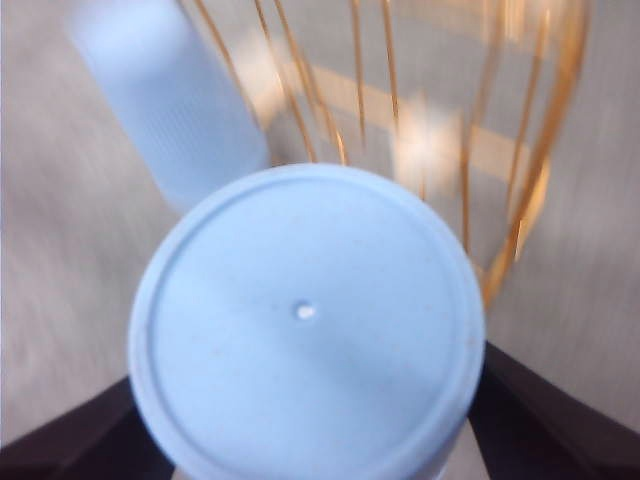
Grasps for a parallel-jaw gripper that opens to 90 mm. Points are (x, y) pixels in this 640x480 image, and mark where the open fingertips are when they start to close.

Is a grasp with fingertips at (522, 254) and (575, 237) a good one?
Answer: No

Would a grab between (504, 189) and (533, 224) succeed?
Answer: Yes

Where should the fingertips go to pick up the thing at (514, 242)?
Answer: [[497, 206], [548, 212]]

